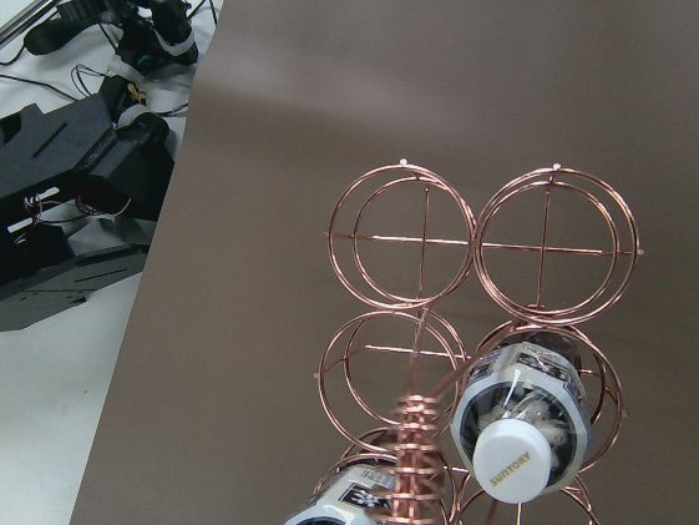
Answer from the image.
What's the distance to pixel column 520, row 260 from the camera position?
21.1 in.

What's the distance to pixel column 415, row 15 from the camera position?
23.0 in.

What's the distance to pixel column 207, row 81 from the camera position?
24.0 in.

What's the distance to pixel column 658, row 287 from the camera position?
20.2 in.

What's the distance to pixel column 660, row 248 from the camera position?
20.4 in.

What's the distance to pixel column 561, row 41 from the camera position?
21.9 in.

